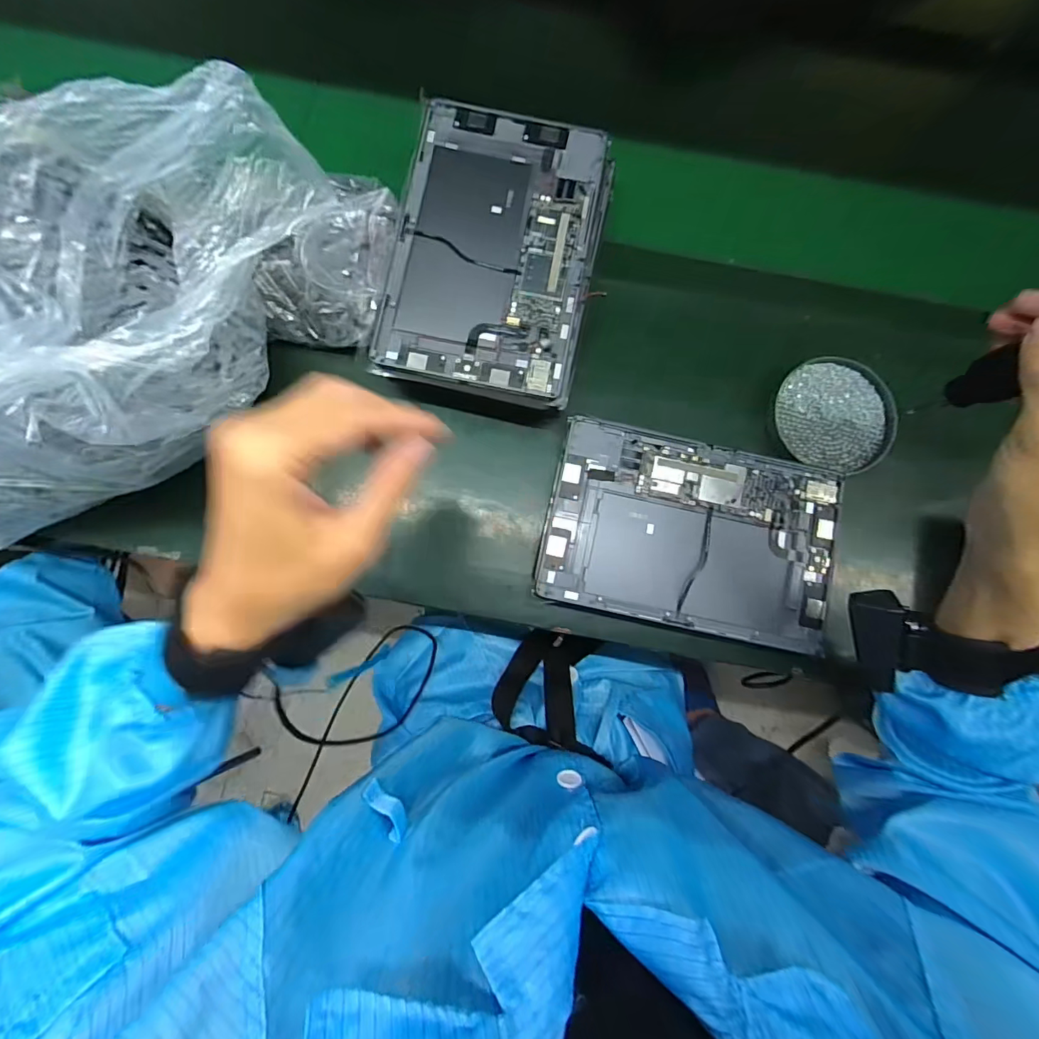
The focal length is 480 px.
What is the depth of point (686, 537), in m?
0.446
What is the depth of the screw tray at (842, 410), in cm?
52.4
